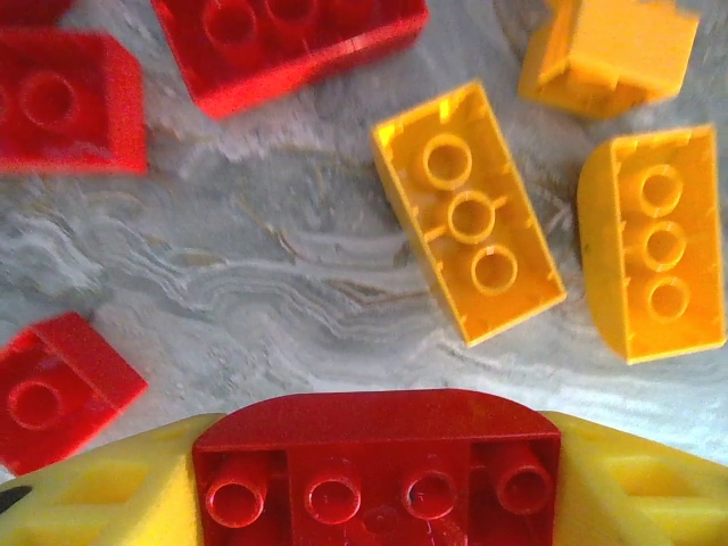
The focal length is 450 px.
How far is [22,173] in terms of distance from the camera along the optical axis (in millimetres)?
128

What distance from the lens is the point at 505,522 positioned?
2.83 inches

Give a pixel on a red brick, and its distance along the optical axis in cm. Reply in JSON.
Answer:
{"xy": [375, 461], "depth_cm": 6.8}

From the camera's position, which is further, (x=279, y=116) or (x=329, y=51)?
(x=279, y=116)

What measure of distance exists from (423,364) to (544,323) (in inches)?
1.69

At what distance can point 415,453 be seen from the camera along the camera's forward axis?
0.068 meters

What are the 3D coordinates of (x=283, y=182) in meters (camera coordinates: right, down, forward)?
(-0.026, -0.028, 0.136)

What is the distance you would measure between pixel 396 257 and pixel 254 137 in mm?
57

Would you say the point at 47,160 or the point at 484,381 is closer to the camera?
the point at 47,160

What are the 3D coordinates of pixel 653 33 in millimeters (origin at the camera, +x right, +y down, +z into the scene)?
(71, -60, 110)

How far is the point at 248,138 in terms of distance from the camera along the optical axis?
13.4 centimetres

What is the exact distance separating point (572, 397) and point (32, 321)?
175 mm

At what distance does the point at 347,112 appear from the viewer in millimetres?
136

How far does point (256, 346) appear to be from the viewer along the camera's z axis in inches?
5.53

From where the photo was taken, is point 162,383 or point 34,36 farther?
point 162,383

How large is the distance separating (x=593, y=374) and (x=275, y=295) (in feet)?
0.363

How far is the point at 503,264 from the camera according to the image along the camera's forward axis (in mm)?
124

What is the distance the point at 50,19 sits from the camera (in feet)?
0.403
